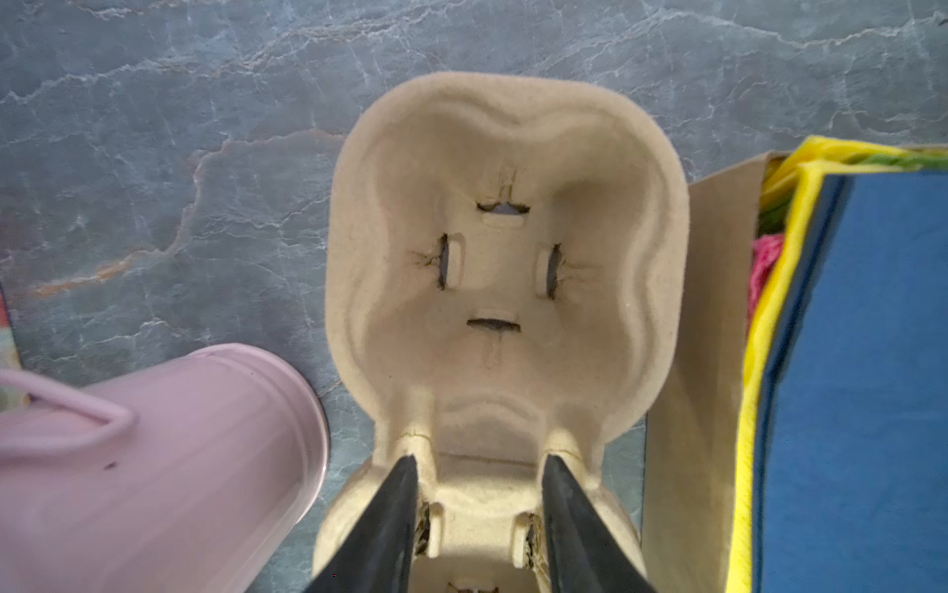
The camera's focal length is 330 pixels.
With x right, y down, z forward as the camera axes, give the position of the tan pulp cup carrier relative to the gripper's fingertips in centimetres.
[1.3, -7.6, 3.9]
